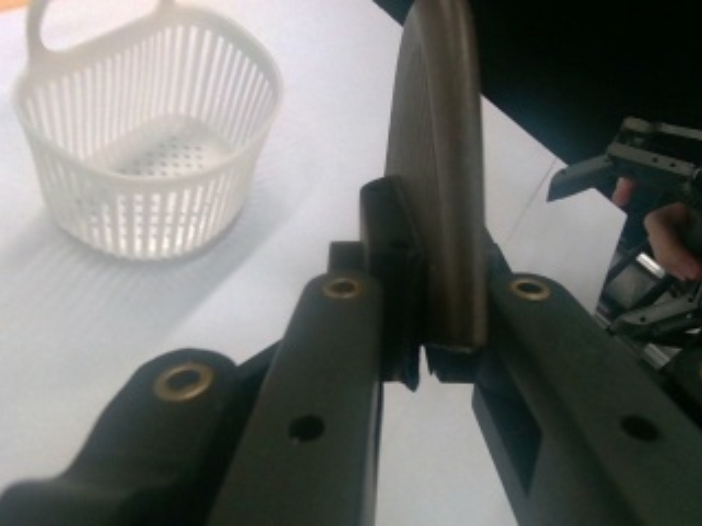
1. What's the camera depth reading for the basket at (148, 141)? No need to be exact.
33 cm.
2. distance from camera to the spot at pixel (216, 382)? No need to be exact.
6 cm.
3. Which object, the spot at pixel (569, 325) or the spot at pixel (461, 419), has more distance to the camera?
The spot at pixel (461, 419).
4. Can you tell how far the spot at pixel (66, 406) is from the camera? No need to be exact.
24 cm.
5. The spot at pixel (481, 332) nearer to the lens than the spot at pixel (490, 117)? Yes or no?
Yes.
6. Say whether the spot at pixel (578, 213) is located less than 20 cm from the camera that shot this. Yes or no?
No.
